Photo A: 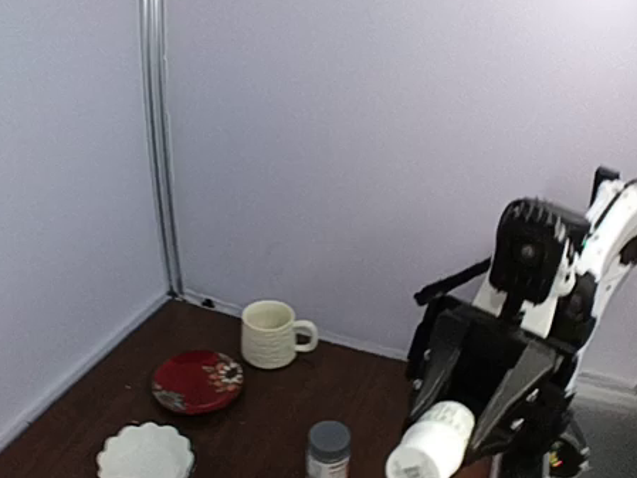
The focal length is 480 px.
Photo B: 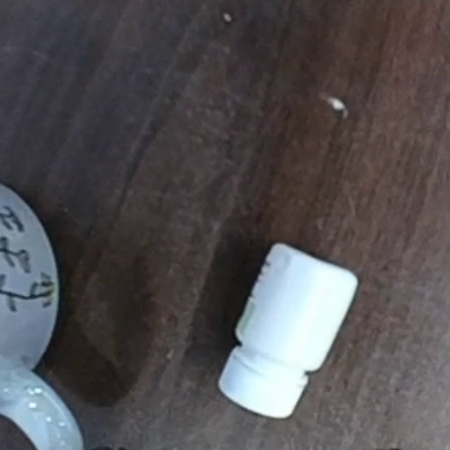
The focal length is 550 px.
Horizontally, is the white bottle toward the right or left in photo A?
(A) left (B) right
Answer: (B) right
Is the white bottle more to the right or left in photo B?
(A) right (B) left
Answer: (A) right
